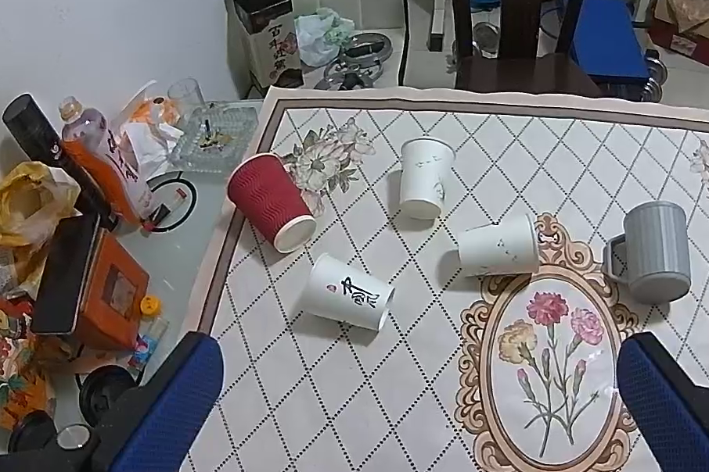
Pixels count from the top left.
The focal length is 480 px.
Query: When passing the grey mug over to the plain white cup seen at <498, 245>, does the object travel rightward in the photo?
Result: no
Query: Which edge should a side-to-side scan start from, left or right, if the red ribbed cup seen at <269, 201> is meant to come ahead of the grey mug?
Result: left
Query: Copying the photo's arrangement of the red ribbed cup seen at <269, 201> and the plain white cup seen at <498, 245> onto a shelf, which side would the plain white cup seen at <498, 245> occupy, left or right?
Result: right
